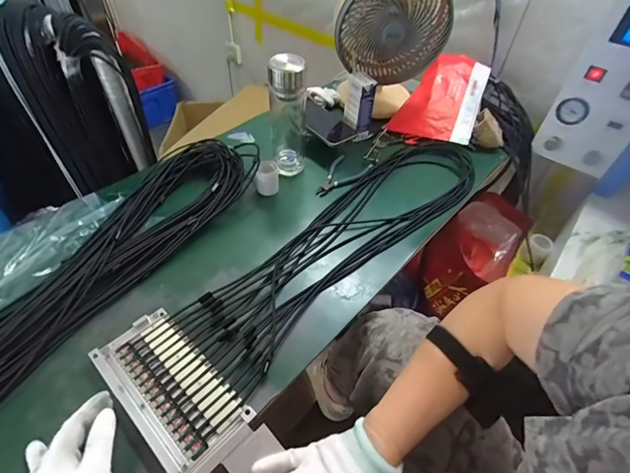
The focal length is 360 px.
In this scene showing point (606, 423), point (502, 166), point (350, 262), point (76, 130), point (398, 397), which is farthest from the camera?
point (502, 166)

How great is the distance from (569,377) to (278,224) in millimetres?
459

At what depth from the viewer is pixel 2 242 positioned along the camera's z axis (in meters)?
0.556

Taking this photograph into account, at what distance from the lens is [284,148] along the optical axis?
0.727 m

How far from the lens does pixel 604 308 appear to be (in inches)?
10.51

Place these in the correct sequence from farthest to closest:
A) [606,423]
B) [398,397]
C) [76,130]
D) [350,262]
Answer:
[76,130] → [350,262] → [398,397] → [606,423]

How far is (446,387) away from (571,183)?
0.709 meters

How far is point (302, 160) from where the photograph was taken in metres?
0.737

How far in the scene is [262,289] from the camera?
1.680 feet

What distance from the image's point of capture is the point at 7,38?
1.811 feet

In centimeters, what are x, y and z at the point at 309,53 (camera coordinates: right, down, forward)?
(-2.2, -76.2, 148.7)

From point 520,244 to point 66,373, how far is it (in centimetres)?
89.9

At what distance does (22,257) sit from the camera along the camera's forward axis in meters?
0.545

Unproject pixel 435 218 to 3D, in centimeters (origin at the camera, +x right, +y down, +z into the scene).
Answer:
(21.8, -3.2, 64.9)

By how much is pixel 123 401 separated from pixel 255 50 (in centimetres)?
156.8

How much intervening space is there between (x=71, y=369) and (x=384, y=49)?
0.766 metres

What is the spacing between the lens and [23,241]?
1.843ft

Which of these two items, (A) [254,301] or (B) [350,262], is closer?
(A) [254,301]

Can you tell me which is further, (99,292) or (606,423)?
(99,292)

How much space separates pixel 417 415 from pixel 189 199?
0.513 meters

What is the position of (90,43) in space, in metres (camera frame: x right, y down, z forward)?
(-0.340, -0.291, 0.541)

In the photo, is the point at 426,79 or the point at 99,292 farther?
the point at 426,79

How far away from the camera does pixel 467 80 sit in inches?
31.36
